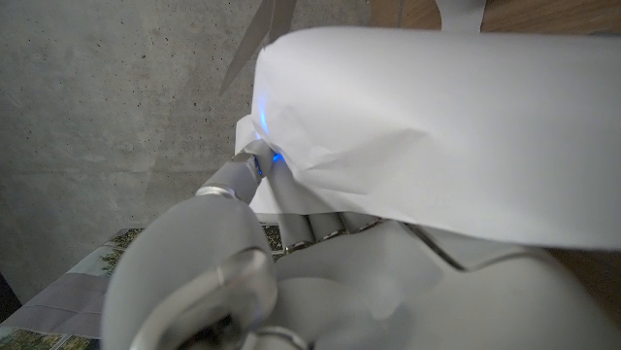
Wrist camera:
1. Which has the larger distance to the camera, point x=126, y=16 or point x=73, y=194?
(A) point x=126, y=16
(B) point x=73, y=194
(B) point x=73, y=194
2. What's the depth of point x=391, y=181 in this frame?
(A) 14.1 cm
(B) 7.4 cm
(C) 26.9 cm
(B) 7.4 cm
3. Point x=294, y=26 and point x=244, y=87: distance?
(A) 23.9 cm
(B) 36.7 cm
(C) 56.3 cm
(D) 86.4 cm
(A) 23.9 cm
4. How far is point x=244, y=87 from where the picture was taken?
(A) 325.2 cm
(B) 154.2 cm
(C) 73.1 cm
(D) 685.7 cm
(C) 73.1 cm
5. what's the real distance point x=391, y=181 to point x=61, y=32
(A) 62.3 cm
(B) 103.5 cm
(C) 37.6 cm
(B) 103.5 cm
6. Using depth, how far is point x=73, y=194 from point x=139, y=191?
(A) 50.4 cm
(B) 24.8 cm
(B) 24.8 cm
